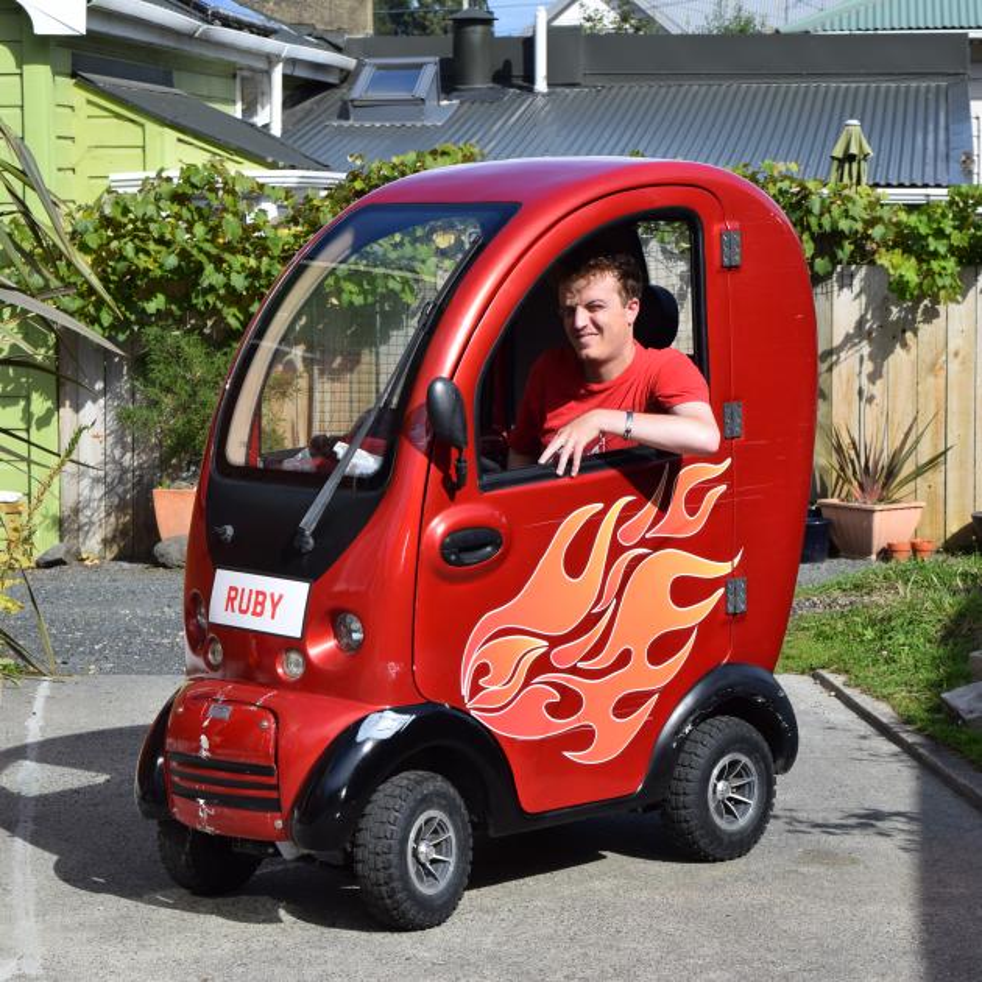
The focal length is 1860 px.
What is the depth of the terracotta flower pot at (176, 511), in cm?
1262.5
